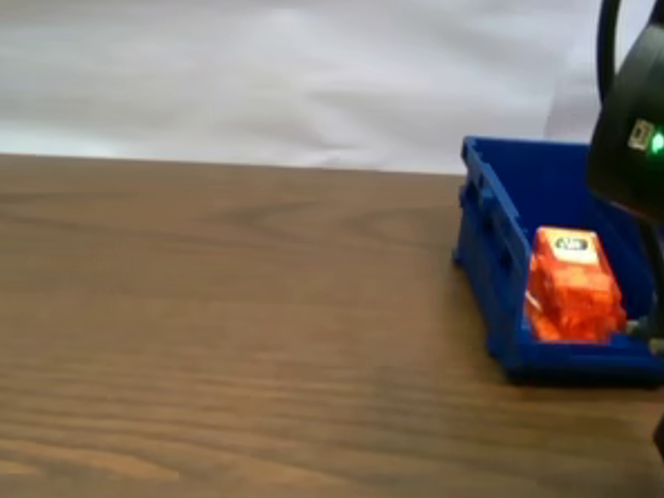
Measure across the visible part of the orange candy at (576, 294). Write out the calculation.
Physical span ≈ 6.6 cm
Endpoints: (572, 342), (582, 231)
Apparent span = √((582 - 572)² + (342 - 231)²) = 111 px
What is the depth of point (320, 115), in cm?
61.5
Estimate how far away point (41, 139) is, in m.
0.63
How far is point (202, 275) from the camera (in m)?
0.48
